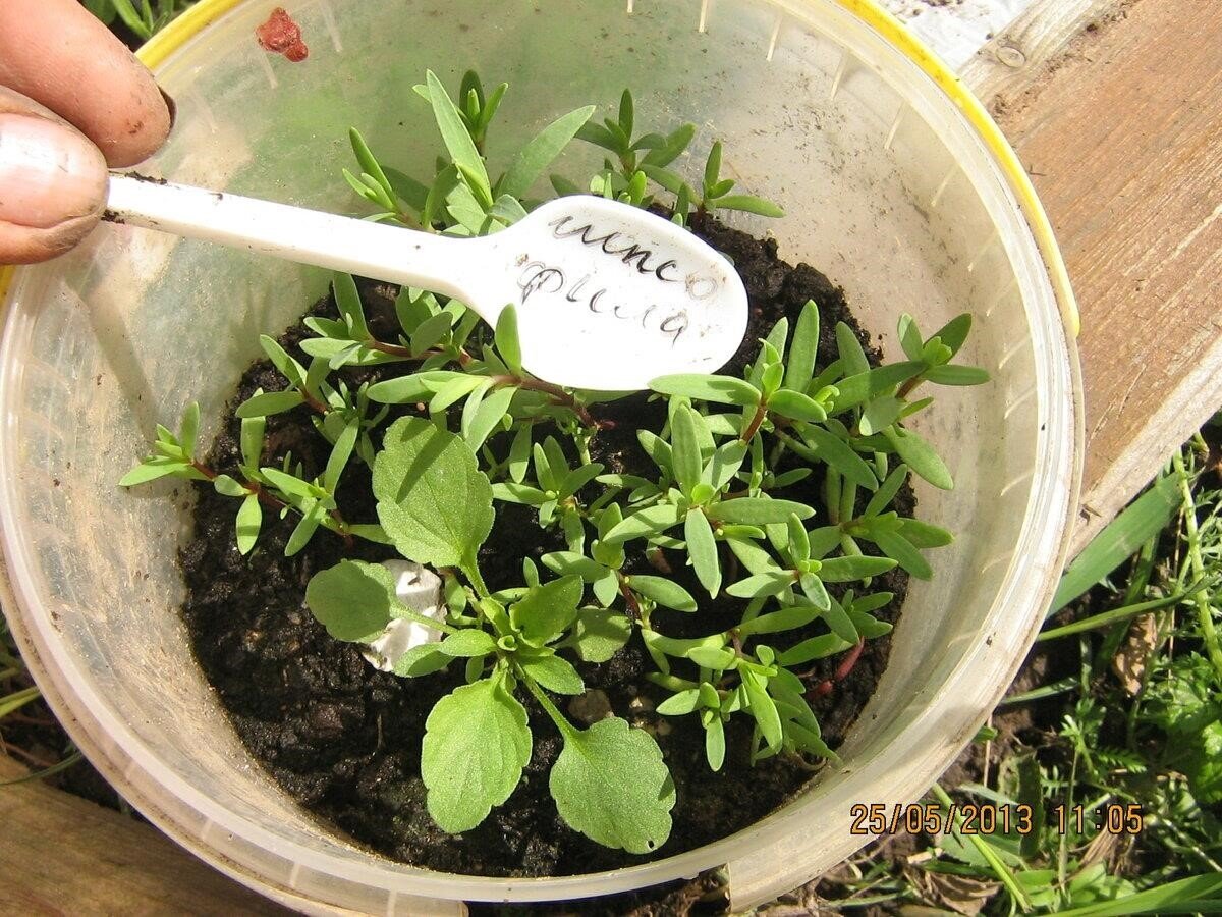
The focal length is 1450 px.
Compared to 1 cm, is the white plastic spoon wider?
Yes

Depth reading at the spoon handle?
24.8 cm

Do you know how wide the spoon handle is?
0.9 cm

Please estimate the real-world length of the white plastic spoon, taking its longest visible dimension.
11.9 cm

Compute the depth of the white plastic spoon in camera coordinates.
27.0 cm

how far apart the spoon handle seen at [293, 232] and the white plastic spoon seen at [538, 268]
4.6 cm

